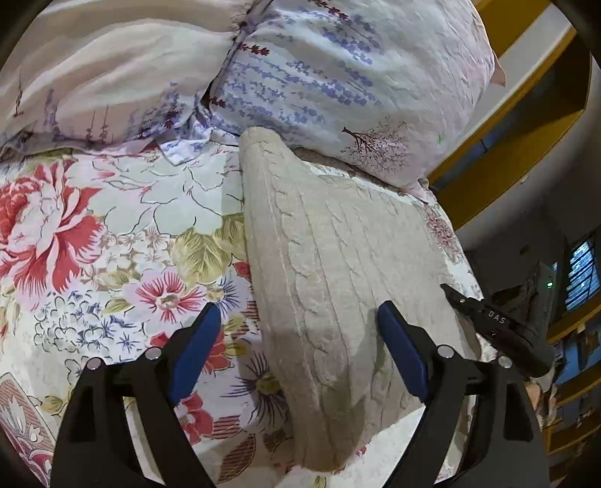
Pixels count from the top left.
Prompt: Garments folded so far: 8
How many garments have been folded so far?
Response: Eight garments have been folded so far.

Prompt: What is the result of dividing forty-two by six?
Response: Seven

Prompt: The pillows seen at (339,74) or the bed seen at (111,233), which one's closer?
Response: the bed

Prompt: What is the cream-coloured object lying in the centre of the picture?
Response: It is a folded cable-knit garment that appears to be a sweater.

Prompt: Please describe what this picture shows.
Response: A cream cable-knit garment lies on a bed with floral bedding and pillows, with black gripper fingers with blue pads in the foreground and another black gripper at the right.

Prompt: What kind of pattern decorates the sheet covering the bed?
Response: A floral print

